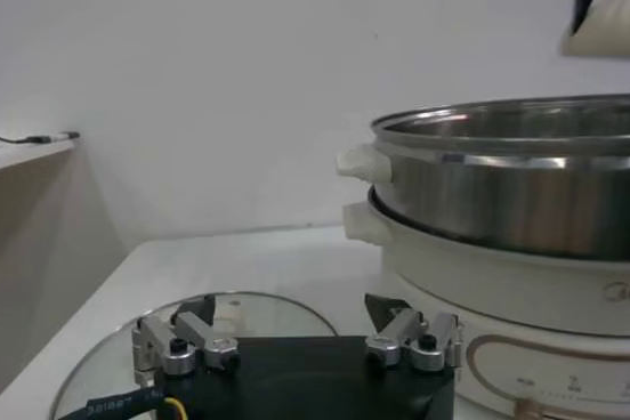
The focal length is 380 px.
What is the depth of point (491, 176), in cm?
23.9
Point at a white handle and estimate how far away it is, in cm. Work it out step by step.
Location: (363, 163)
Opposite edges: (336, 163), (390, 163)
Span in the image = 390 - 336 = 54 px
True span ≈ 4.9 cm
Depth = focal length × true span / span in the image = 380 × 4.9 / 54 = 34.5 cm
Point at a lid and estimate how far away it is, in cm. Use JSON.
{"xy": [253, 314], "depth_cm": 46.3}
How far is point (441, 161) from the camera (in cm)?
26.3
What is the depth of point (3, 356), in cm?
87.3
